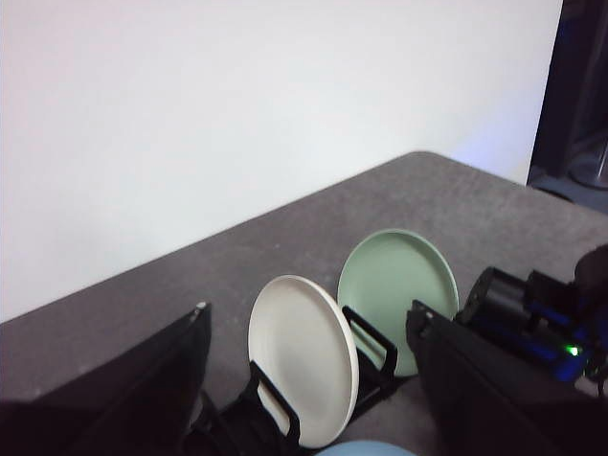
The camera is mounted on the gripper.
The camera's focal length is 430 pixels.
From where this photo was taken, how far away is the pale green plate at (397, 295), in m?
0.619 m or so.
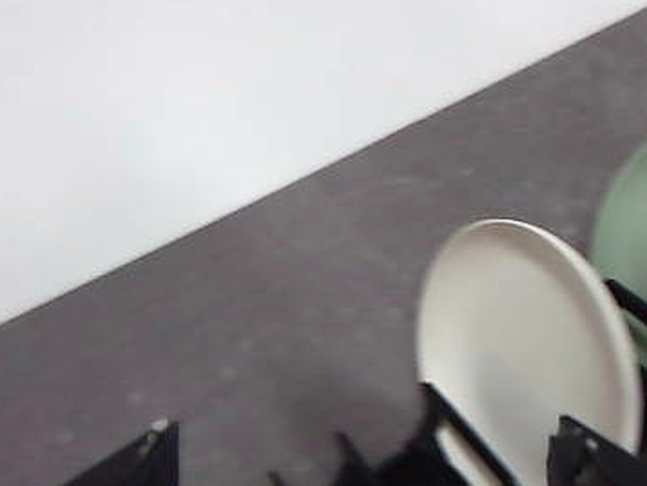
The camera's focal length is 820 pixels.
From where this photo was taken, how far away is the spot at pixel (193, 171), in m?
0.891 m or so.
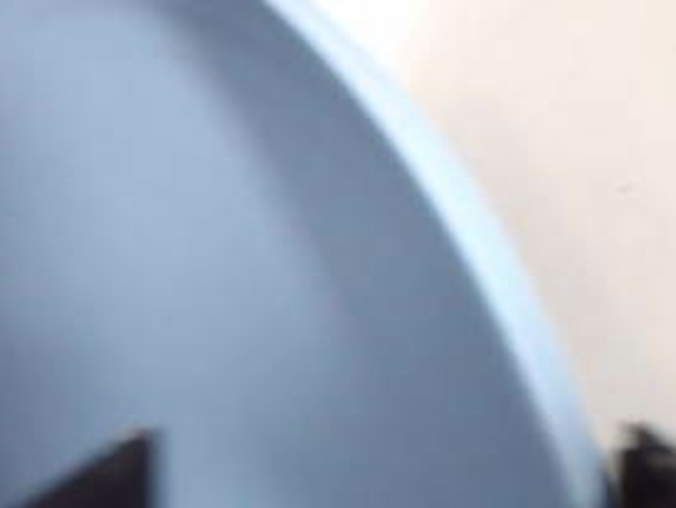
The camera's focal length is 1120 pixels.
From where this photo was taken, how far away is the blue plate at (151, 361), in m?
0.181 m or so.
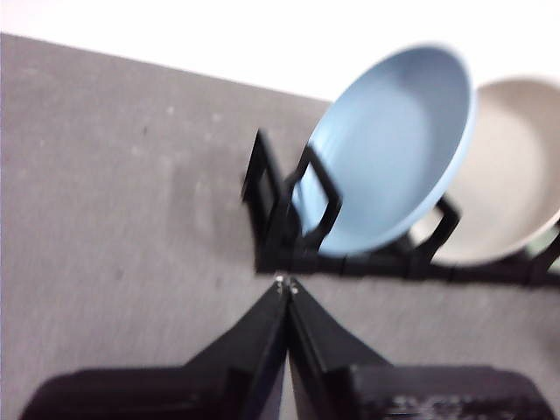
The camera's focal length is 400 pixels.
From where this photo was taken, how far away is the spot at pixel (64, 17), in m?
0.651 m or so.
